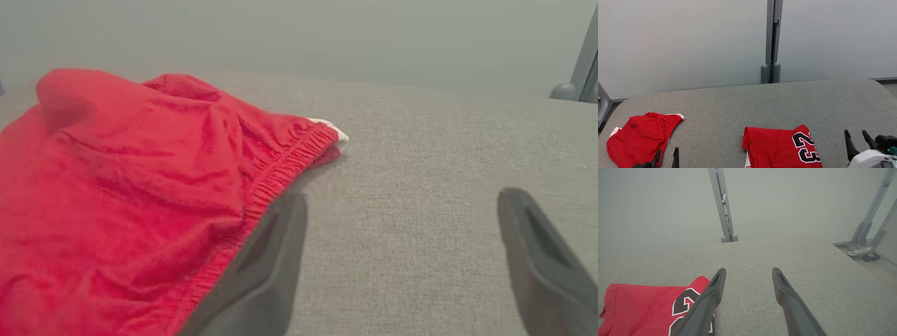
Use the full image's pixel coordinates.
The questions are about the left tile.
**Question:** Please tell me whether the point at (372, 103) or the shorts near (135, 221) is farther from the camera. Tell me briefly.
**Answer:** The point at (372, 103), I'd say.

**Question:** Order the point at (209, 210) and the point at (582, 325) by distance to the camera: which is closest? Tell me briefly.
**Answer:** The point at (582, 325) is nearer.

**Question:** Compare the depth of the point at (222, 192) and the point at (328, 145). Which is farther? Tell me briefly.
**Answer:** The point at (328, 145), by depth.

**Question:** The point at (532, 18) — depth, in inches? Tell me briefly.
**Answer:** Its depth is about 26.9 inches.

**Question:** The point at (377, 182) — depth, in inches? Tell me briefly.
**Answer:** Close to 12.0 inches.

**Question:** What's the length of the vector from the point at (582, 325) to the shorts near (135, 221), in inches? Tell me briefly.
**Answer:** roughly 8.9 inches

